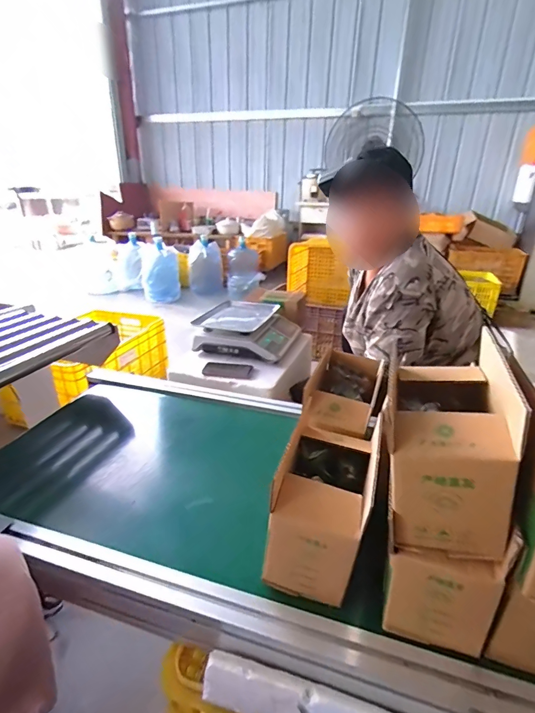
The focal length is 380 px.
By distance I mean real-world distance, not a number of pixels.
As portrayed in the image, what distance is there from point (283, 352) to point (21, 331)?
776 millimetres

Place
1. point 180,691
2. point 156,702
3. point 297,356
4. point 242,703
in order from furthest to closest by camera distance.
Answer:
point 297,356, point 156,702, point 180,691, point 242,703

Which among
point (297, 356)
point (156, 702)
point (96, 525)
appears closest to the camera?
point (156, 702)

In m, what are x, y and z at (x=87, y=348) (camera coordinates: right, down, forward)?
(-0.417, -0.019, 0.869)

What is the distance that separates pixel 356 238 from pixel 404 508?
665mm

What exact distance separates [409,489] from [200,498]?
63.2cm

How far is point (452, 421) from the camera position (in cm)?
36.1

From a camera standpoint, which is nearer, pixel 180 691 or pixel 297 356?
pixel 180 691

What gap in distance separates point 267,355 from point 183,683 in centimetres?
93.0

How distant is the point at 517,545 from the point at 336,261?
223.0 cm

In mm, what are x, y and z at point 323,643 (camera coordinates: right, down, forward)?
(64, 331, 434)

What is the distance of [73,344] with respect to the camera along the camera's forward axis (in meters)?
0.825

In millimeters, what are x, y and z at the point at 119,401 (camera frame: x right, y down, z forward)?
(-403, 123, 1025)

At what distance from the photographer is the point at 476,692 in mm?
382

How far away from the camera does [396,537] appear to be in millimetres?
391

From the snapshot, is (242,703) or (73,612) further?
(73,612)

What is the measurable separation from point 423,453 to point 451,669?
0.831 ft

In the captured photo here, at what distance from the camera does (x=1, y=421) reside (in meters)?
1.563

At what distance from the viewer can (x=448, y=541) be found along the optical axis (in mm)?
376

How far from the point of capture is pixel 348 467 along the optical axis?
53.6cm

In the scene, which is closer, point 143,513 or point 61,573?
point 61,573

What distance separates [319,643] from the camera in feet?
1.427

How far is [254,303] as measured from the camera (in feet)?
5.261
